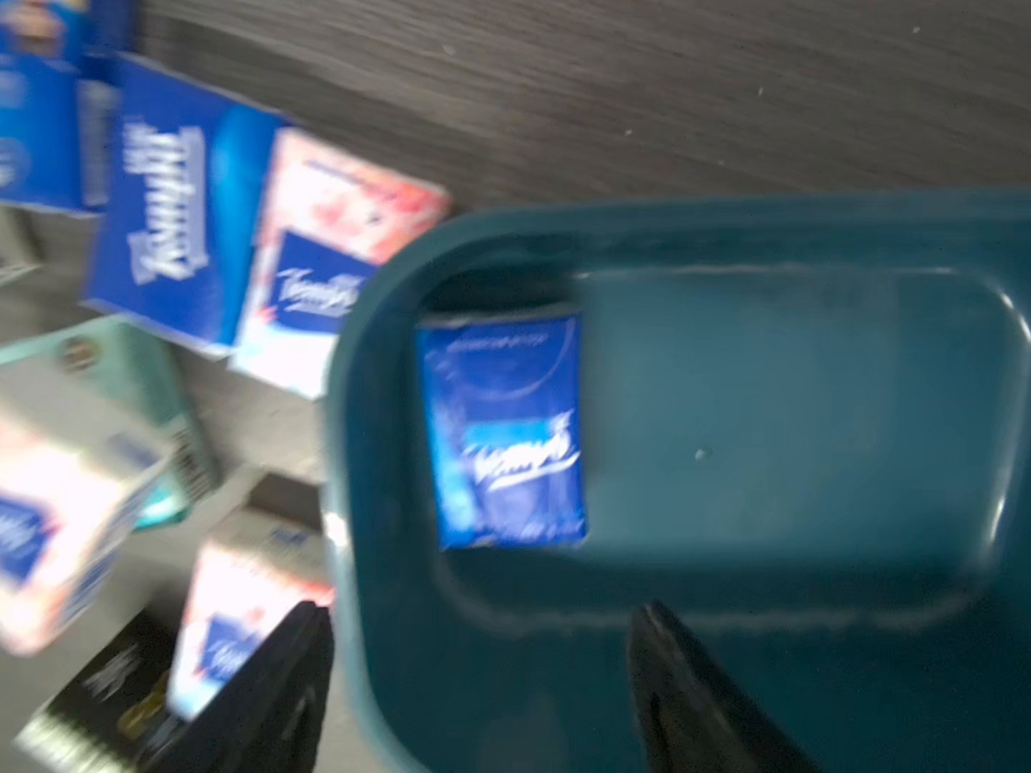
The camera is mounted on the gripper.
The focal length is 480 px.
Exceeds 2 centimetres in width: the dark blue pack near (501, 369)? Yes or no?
yes

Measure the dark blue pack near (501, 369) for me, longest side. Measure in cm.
7.0 centimetres

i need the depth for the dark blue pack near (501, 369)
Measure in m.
0.148 metres

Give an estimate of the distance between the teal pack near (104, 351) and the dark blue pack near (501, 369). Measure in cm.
13.9 centimetres

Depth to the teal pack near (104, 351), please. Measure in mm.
166 millimetres

